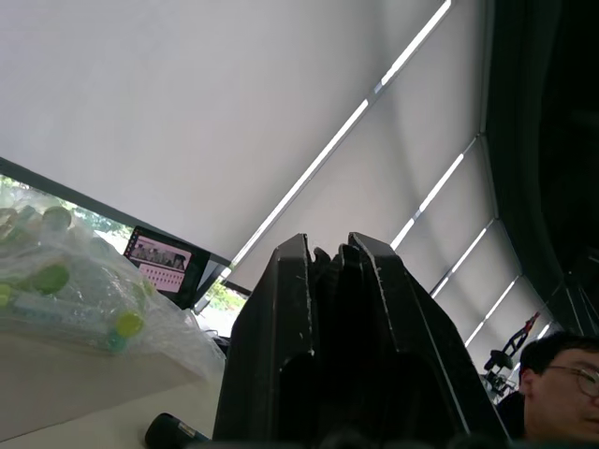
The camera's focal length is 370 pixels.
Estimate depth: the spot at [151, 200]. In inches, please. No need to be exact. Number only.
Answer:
41
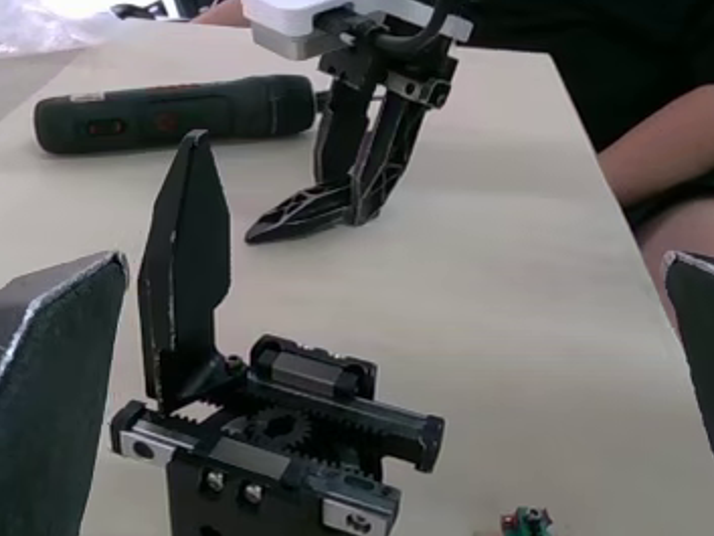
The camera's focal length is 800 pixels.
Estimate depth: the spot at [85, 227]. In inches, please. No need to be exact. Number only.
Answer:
16
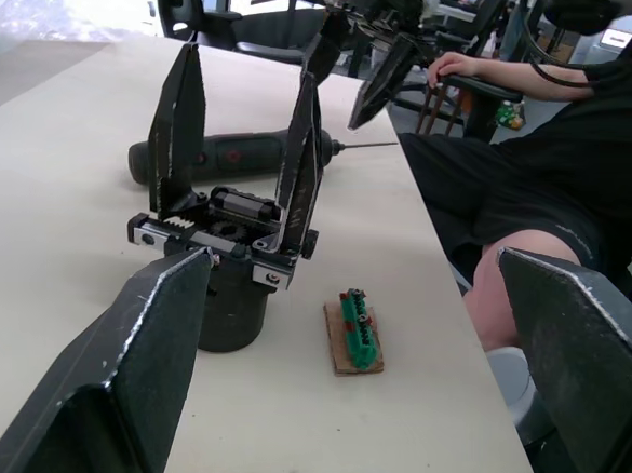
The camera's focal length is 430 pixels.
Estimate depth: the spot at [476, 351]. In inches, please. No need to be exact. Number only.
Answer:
10
